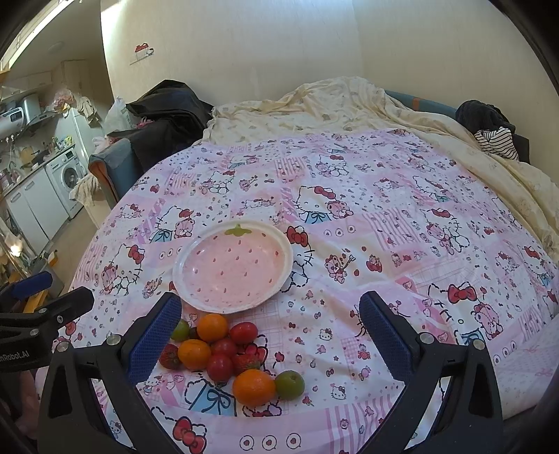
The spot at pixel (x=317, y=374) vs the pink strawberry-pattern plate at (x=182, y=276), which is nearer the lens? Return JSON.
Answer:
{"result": "spot at pixel (x=317, y=374)"}
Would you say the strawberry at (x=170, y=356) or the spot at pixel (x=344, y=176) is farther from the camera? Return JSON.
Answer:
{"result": "spot at pixel (x=344, y=176)"}
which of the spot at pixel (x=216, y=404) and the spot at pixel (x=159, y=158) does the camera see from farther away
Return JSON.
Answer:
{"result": "spot at pixel (x=159, y=158)"}
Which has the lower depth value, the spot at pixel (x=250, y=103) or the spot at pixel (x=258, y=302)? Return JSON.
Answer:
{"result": "spot at pixel (x=258, y=302)"}
